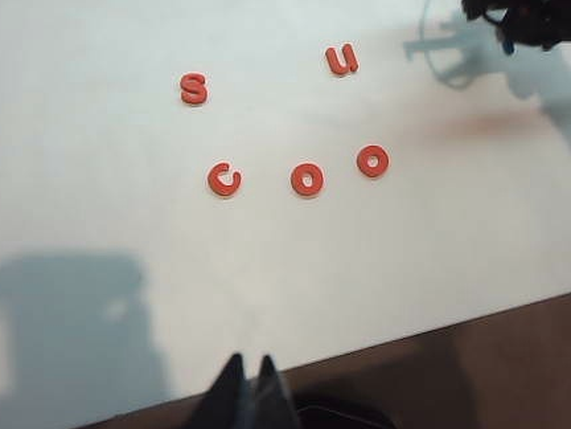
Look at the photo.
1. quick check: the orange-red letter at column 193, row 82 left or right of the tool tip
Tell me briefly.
The answer is left.
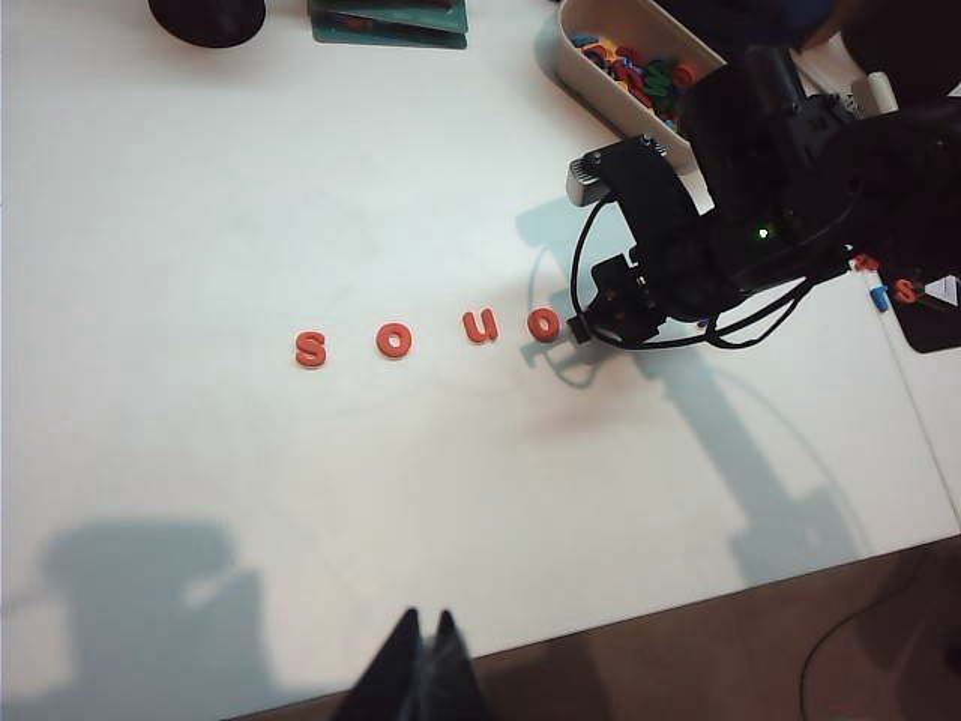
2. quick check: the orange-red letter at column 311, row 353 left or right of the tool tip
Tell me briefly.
The answer is left.
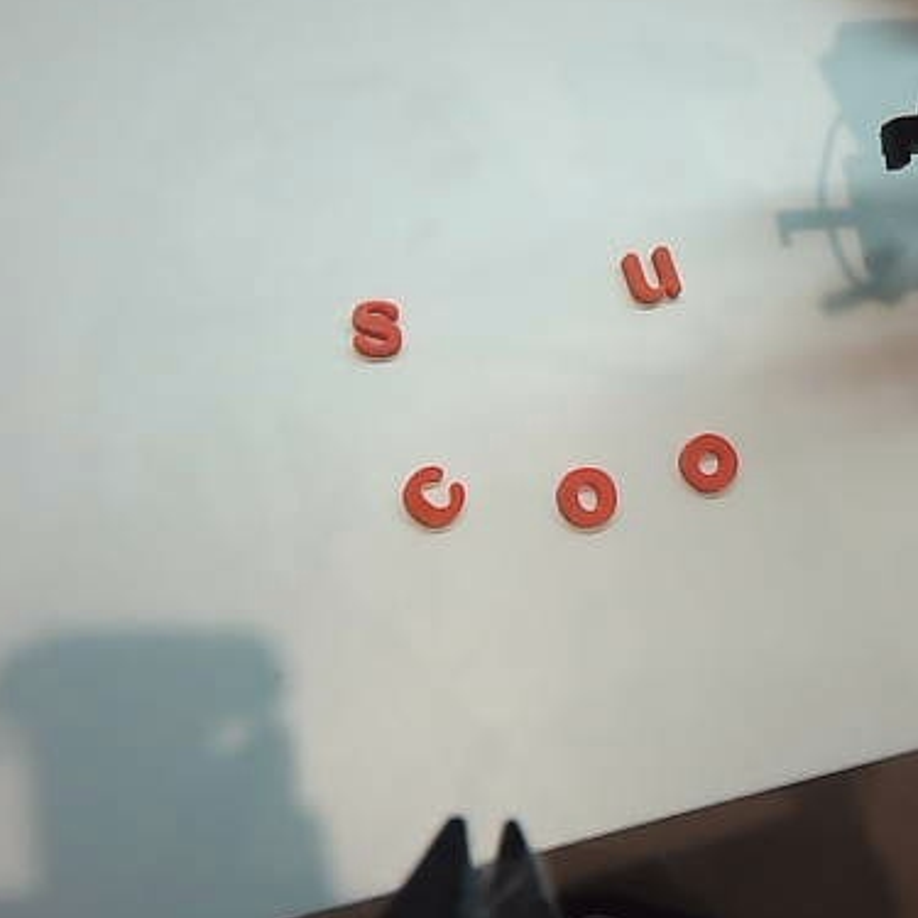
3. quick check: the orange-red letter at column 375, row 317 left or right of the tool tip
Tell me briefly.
The answer is left.
